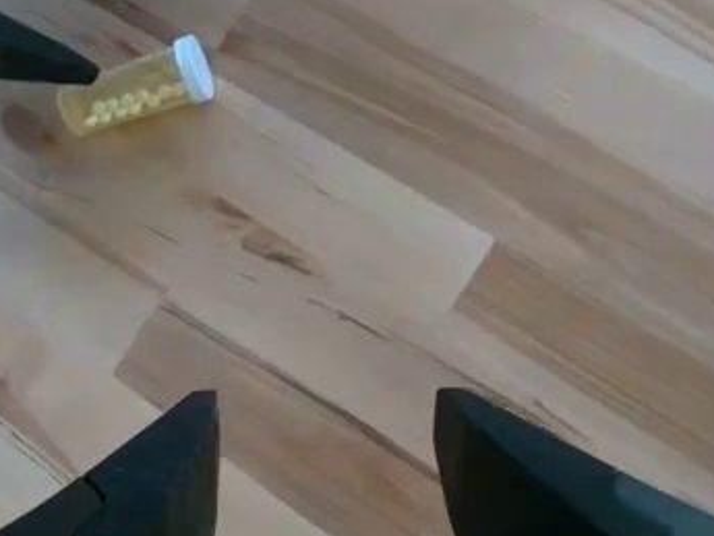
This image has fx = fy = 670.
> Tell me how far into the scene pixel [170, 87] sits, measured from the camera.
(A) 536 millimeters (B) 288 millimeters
(B) 288 millimeters
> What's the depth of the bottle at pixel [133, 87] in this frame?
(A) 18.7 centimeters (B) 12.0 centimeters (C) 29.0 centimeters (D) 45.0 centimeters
(C) 29.0 centimeters
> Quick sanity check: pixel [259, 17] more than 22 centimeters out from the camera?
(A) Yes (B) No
(A) Yes
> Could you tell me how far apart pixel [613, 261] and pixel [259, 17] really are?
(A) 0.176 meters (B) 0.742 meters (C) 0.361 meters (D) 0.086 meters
(A) 0.176 meters
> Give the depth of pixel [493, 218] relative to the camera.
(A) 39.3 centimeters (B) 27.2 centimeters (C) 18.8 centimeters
(B) 27.2 centimeters
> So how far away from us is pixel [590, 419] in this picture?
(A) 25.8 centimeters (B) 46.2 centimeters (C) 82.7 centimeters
(A) 25.8 centimeters
